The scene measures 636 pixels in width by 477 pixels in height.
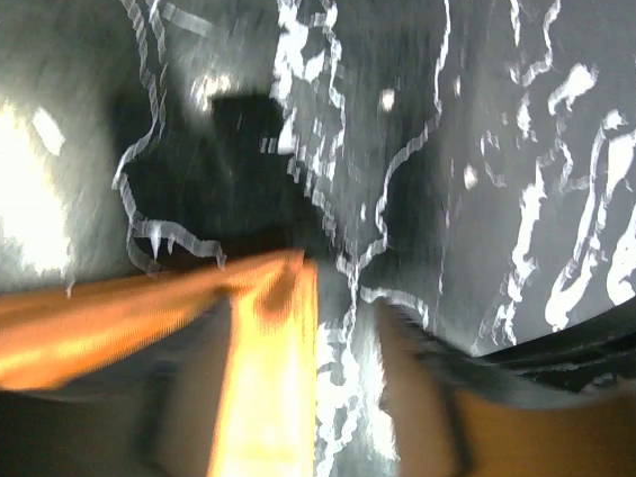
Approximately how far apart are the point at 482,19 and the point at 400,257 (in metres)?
0.088

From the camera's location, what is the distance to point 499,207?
18.3 cm

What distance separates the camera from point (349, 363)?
7.41 inches

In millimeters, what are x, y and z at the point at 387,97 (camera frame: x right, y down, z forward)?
(23, -47, 147)

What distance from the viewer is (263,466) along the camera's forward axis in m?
0.185

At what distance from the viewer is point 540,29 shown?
6.17 inches

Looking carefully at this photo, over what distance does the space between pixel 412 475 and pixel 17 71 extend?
0.133 meters

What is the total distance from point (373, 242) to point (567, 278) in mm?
115

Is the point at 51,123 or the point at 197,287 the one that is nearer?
the point at 51,123

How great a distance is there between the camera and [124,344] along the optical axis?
141 mm

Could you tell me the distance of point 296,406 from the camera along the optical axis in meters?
0.178

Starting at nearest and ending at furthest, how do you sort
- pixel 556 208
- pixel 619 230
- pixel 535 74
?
pixel 535 74 → pixel 556 208 → pixel 619 230

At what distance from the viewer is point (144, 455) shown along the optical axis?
61 mm

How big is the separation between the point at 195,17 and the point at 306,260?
8.5cm

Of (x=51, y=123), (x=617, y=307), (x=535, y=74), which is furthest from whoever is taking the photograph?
(x=535, y=74)

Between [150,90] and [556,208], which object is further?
[556,208]

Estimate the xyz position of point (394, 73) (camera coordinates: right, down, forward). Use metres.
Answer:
(0.025, -0.054, 0.144)

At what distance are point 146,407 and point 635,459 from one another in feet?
0.187

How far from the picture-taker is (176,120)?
0.417 ft

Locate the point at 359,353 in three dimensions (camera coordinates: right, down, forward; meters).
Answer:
(0.018, 0.050, 0.188)

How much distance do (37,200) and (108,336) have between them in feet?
0.153

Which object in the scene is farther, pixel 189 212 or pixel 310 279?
pixel 310 279

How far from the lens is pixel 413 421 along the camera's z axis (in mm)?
88
